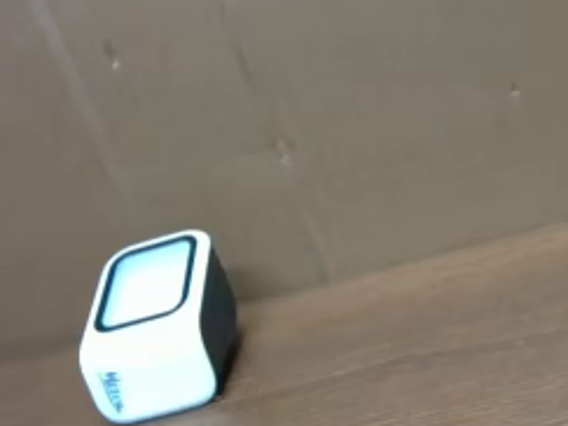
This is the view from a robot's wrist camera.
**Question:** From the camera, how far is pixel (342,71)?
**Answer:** Maybe 23.8 in.

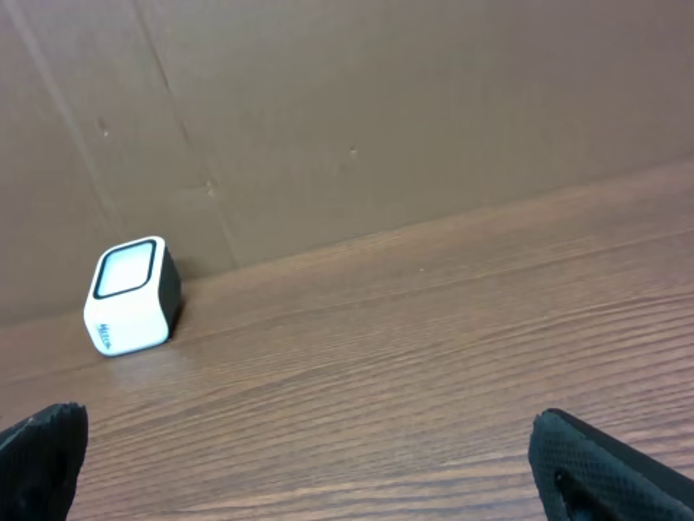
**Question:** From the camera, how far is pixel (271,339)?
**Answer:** Maybe 18.4 in.

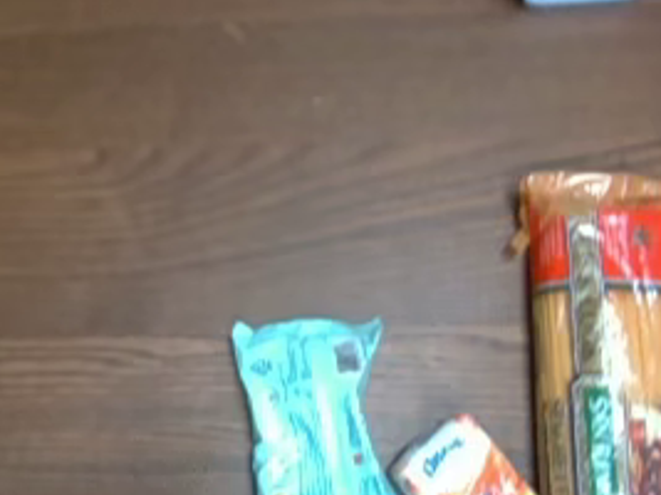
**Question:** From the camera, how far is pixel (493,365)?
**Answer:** Maybe 18.8 in.

